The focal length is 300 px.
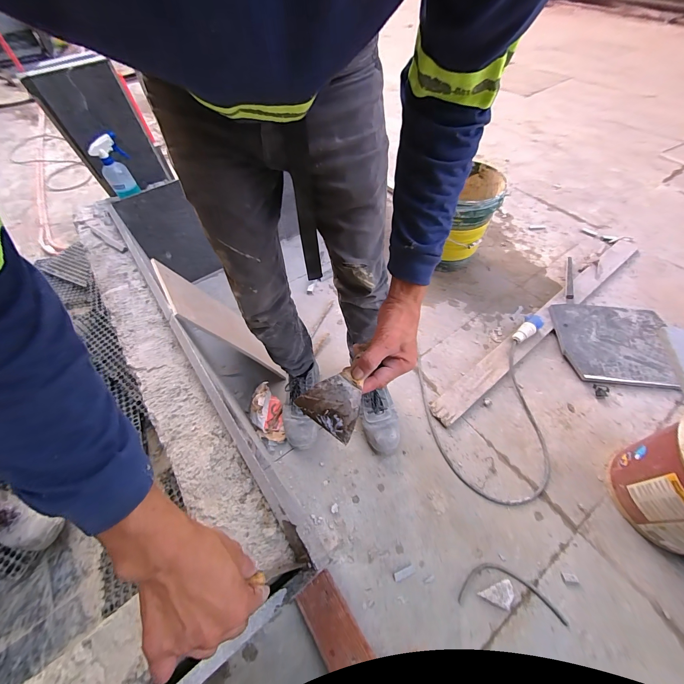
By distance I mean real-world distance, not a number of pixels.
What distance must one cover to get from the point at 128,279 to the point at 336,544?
0.89m

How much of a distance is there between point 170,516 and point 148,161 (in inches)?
49.16

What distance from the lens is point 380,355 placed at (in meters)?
0.37

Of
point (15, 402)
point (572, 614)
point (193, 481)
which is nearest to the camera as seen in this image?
point (15, 402)

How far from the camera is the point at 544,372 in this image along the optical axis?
1.03 m

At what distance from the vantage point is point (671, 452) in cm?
65.2

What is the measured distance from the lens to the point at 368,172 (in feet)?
1.63

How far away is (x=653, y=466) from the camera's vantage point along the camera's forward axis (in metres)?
0.70

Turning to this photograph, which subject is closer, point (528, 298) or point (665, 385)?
point (665, 385)

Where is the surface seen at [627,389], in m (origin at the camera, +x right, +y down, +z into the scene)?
(0.926, 0.154, 0.986)

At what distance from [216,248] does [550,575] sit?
1.02m

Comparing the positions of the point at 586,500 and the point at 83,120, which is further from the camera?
the point at 83,120

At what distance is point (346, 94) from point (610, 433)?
1.13 metres

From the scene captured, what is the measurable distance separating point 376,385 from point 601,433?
929mm

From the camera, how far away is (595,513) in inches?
31.19

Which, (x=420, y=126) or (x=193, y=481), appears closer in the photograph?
(x=420, y=126)

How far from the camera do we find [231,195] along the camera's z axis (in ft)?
1.55

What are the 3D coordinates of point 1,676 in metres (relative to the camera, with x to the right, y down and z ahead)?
(-0.910, 0.893, 0.810)

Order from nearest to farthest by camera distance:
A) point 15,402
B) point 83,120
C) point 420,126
point 15,402 < point 420,126 < point 83,120

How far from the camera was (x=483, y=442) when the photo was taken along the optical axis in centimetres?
90.5

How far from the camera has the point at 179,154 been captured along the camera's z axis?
0.45m

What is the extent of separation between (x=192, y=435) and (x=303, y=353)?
35.4 cm

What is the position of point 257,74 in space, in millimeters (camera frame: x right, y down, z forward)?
(-60, -192, 218)
